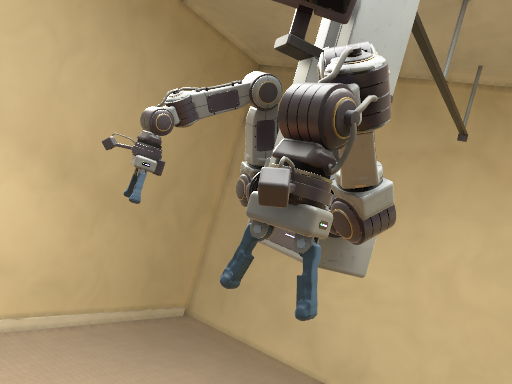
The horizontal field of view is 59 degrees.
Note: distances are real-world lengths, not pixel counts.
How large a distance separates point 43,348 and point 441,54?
375.2cm

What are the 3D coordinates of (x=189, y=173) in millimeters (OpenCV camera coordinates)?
(-685, -190, 4680)

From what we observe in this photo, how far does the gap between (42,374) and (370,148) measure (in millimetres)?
2947

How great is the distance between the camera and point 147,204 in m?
4.292

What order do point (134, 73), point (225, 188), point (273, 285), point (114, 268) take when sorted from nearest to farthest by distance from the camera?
point (134, 73)
point (114, 268)
point (273, 285)
point (225, 188)

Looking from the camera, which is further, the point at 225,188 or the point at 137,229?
the point at 225,188

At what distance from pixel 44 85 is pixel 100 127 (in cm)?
56.7

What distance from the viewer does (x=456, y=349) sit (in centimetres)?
372.4

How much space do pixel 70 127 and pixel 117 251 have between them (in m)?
1.235

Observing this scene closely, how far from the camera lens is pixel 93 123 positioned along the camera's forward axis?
3610 millimetres

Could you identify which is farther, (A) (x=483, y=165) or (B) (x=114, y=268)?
(B) (x=114, y=268)

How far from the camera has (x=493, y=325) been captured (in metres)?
3.620

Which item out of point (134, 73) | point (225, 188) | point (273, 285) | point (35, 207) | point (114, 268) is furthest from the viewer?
point (225, 188)

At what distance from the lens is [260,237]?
1.462 feet

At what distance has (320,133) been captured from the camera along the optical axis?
412 millimetres

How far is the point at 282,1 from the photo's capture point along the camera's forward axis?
909mm

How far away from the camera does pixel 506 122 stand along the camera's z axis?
12.540 feet

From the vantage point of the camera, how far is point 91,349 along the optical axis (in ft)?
11.444

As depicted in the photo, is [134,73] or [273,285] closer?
[134,73]

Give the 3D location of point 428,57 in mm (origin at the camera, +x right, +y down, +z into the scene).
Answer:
(909, -708, 2394)

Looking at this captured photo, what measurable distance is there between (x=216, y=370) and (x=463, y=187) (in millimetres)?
2609

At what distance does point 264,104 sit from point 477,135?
11.161ft

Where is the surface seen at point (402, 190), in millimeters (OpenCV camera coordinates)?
(1343, -14, 4167)
